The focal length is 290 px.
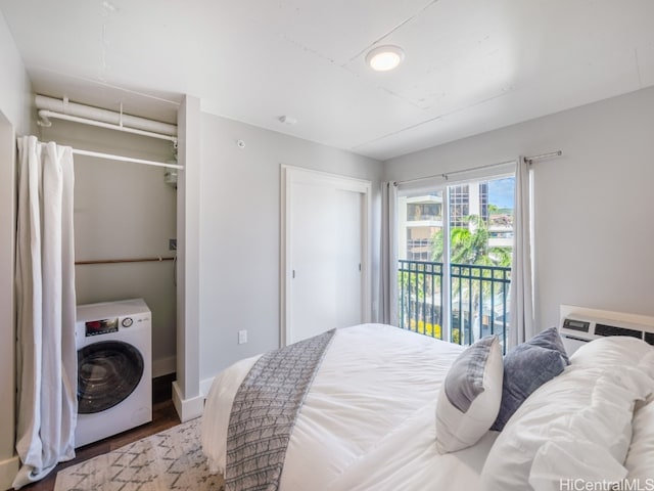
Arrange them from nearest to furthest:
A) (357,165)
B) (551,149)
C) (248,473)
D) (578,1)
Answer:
1. (248,473)
2. (578,1)
3. (551,149)
4. (357,165)

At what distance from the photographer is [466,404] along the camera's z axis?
3.08 ft

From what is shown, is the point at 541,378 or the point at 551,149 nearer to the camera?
the point at 541,378

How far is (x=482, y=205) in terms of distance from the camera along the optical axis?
3123 millimetres

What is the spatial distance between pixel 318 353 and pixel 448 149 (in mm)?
2723

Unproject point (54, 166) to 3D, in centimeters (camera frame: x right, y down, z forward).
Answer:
(-166, -48, 176)

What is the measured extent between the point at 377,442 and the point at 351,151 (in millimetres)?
3234

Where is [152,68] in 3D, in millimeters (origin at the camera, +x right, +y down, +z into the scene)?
(-1136, -1156, 1887)

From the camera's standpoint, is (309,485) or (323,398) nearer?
(309,485)

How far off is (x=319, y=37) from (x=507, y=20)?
3.15 ft

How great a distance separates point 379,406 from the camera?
1.24 meters

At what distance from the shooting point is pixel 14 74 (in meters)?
1.67

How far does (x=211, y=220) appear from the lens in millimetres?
2529

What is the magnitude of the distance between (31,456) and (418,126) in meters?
3.68

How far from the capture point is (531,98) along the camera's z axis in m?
2.27

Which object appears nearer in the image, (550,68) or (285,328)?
(550,68)

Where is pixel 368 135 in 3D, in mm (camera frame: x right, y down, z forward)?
(446, -1184, 3119)

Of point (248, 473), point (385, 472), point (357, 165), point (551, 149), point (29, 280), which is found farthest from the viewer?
point (357, 165)

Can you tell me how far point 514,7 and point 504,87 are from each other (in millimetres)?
838

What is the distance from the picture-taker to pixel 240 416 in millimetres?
1270

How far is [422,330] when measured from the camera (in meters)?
3.87

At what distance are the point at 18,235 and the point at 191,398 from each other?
1.56 meters

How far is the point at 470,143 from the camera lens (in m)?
3.10
